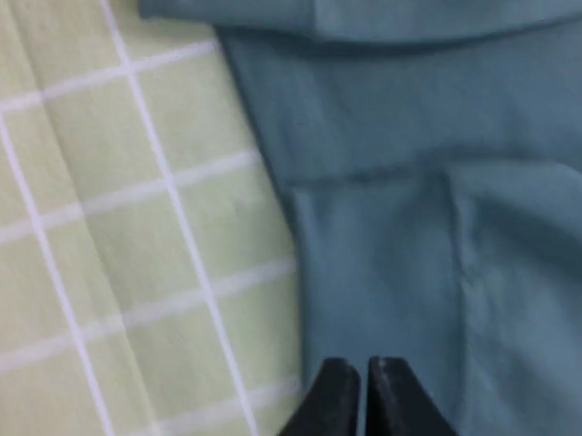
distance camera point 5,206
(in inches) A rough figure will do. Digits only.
10
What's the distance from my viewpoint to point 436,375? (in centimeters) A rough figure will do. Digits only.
23
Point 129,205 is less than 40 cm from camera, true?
yes
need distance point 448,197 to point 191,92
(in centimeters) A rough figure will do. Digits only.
9
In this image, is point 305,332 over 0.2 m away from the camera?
yes
